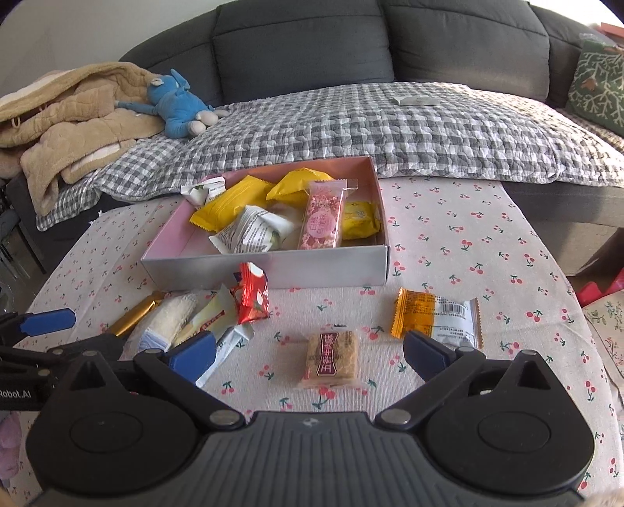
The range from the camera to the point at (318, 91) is 724 mm.
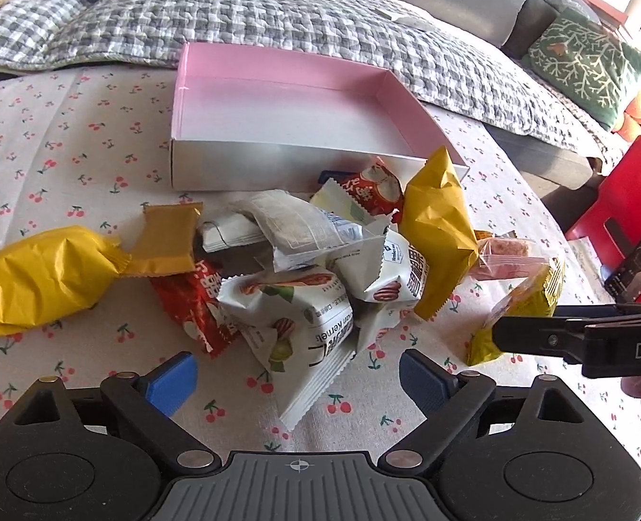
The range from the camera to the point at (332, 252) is 161 mm.
